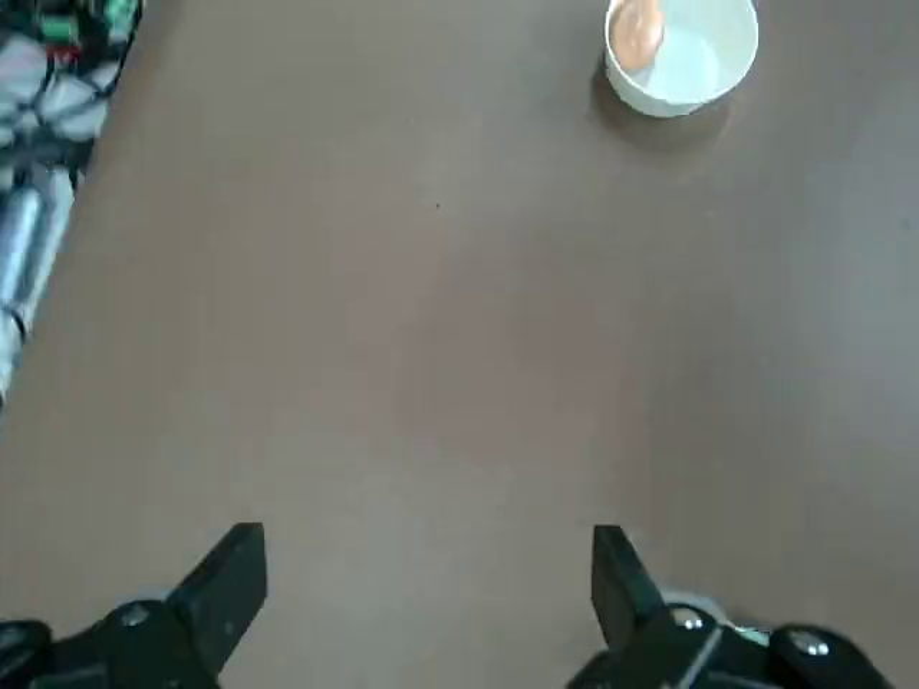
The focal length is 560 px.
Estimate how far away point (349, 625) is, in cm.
44.8
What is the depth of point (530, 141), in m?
0.473
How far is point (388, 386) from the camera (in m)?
0.460
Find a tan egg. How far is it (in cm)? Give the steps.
Pixel: (636, 35)
Edge pixels: (610, 35), (662, 35)
Span in pixels = 662 − 610 = 52 px
Real span ≈ 4.4 cm
Distance from the camera = focal length × real span / span in pixels = 560 × 4.4 / 52 = 47.4 cm
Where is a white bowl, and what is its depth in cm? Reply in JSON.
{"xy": [707, 53], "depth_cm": 47.1}
